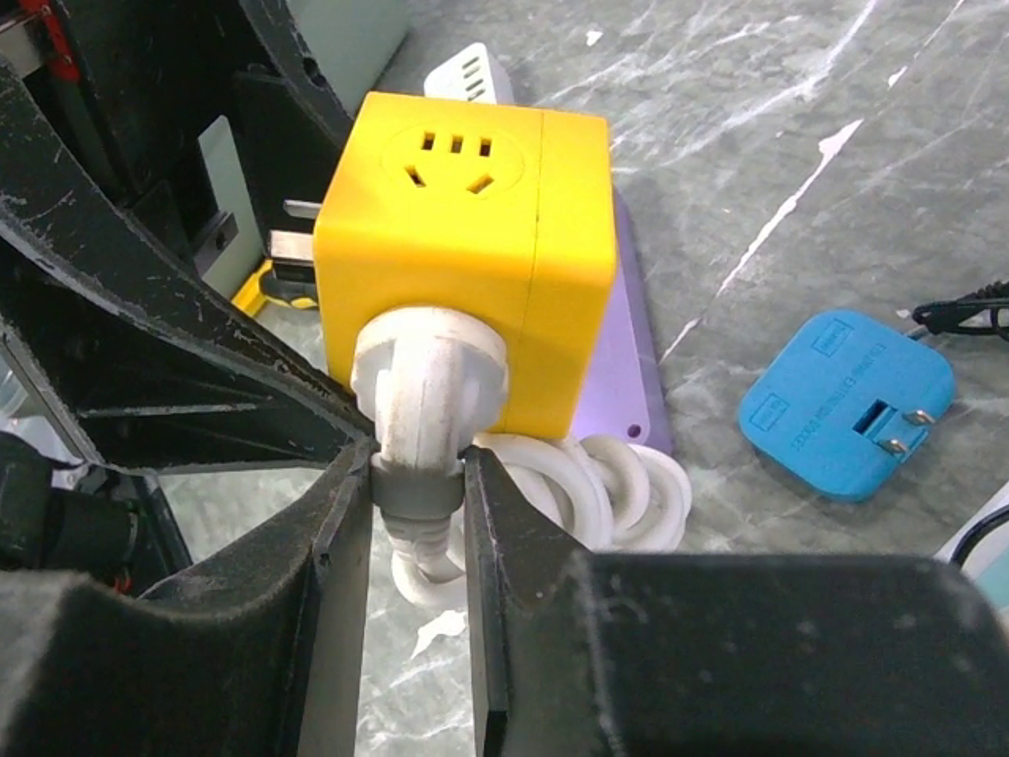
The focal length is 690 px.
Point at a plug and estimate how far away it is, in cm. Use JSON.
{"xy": [850, 395], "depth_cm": 25.5}
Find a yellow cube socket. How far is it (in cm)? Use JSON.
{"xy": [465, 224], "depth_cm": 13.3}
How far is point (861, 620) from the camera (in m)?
0.033
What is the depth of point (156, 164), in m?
0.172
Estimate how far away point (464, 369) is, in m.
0.133
